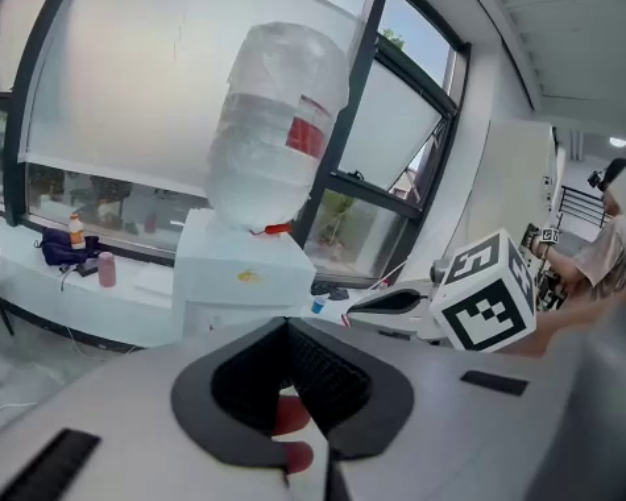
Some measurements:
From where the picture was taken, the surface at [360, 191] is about 109.4cm away.
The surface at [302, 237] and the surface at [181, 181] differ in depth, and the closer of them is the surface at [181, 181].
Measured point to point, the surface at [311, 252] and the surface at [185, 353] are 128.1cm apart.
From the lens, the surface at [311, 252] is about 134.7cm away.
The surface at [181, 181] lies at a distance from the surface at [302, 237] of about 67.7cm.
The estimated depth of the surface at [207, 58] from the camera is 54.1cm.
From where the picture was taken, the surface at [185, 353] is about 6.7cm away.
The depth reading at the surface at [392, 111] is 102.9cm.
